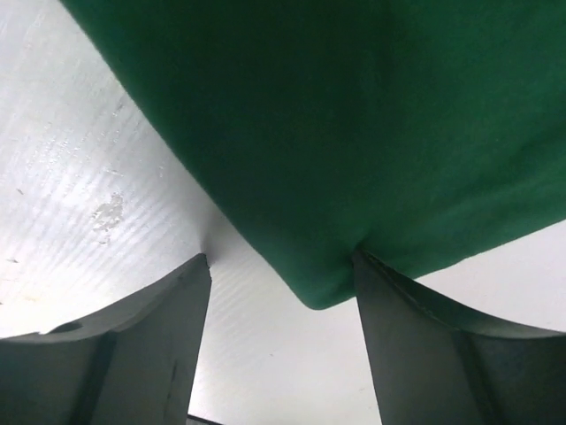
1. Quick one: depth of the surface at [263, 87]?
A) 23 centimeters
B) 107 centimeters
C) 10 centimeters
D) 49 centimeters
C
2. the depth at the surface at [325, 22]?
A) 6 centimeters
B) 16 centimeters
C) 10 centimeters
C
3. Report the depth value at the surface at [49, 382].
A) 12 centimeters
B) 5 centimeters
B
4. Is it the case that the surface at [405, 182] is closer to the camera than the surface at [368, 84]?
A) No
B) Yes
A
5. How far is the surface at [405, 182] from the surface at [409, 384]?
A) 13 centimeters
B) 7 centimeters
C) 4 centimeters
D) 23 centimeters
B
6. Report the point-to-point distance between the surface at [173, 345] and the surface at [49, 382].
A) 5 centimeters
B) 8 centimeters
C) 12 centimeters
A
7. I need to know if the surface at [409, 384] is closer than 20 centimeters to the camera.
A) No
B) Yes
B
